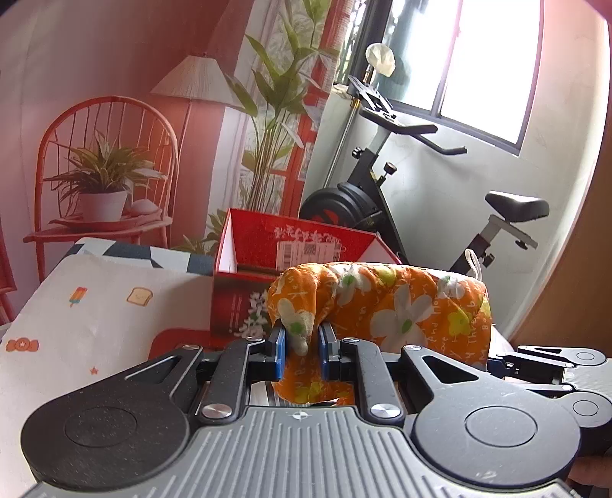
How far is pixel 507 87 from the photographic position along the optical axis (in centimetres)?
94.3

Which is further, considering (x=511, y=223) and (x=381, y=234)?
(x=381, y=234)

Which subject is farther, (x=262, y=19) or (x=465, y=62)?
(x=465, y=62)

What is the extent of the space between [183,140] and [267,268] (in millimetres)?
443

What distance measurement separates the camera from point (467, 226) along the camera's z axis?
1.10 m

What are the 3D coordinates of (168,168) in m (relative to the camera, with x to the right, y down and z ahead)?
(-0.368, -0.252, 0.711)

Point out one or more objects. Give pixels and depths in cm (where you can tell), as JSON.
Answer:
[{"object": "table", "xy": [96, 318], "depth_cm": 35.0}, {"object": "orange floral oven mitt", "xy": [394, 303], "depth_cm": 17.7}, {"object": "exercise bike", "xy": [364, 176], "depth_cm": 117.4}, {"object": "potted plant", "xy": [103, 184], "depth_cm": 59.8}, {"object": "red bear mat", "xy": [172, 341]}, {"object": "open red strawberry box", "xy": [291, 249], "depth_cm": 57.1}]

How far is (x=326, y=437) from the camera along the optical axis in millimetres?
51

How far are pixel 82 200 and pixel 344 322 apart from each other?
747mm

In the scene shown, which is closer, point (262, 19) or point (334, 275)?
point (334, 275)

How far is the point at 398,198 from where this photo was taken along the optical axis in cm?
137.3

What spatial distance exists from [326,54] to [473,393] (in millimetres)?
1052

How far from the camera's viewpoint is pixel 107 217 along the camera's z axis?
0.65m

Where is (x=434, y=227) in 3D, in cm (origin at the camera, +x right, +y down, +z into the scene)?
(63.0, -14.9, 123.8)

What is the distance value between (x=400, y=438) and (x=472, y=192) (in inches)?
51.02

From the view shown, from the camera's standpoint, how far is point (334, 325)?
16.3cm

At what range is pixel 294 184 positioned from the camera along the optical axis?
40.96 inches

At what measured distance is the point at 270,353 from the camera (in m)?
0.10
